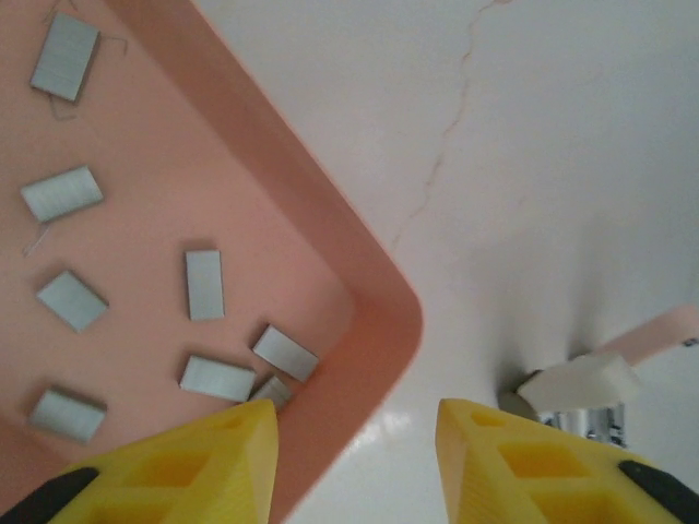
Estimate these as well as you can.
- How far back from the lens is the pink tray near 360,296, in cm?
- Close to 19 cm.
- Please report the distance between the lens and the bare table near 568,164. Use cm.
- The camera is 26 cm from the bare table near 568,164.
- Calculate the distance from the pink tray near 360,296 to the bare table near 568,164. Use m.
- 0.16 m or so.
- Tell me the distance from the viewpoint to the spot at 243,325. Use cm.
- The spot at 243,325 sits about 17 cm away.
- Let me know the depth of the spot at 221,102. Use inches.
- The camera is 6 in from the spot at 221,102.
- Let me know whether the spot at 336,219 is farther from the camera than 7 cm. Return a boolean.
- true
